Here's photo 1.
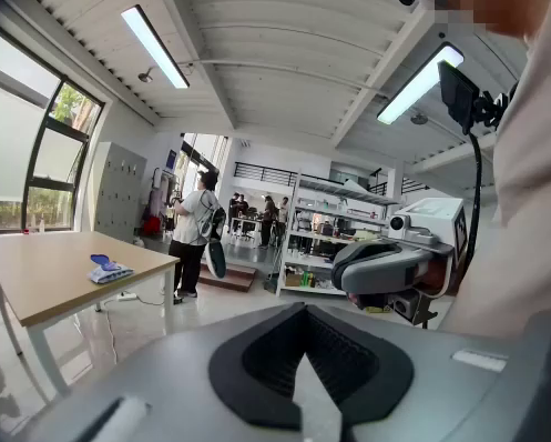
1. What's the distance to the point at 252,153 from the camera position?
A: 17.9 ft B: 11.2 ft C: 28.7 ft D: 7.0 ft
A
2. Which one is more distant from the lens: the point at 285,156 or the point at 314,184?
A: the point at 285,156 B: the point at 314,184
A
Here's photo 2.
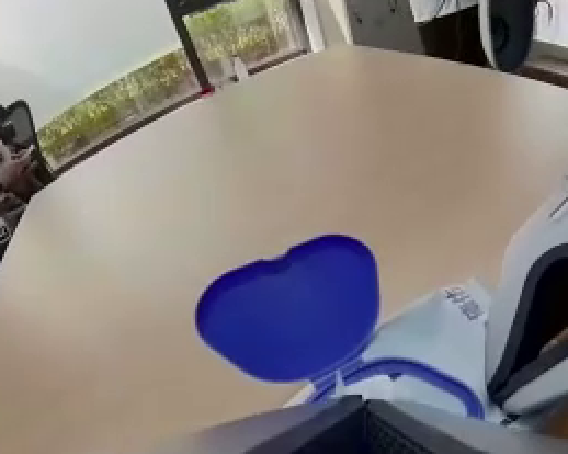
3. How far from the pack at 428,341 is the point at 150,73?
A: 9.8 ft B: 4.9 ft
A
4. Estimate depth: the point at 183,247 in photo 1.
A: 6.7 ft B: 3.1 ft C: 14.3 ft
A
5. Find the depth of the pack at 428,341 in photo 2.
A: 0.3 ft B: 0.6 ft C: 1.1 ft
B
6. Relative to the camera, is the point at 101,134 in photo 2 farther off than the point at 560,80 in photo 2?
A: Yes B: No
A
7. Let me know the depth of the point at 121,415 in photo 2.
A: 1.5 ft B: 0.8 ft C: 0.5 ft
B
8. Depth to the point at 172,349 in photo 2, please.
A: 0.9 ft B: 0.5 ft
A
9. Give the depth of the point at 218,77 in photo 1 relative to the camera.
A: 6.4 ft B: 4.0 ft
A
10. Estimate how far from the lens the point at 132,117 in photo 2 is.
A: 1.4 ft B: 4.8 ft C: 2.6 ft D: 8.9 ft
D
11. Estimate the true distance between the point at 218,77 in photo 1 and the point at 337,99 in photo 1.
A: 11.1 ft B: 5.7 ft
B
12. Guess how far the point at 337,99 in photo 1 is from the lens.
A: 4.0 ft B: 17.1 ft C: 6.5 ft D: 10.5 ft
C
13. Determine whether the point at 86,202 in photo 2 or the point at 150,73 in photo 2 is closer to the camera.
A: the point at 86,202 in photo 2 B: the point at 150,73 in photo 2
A
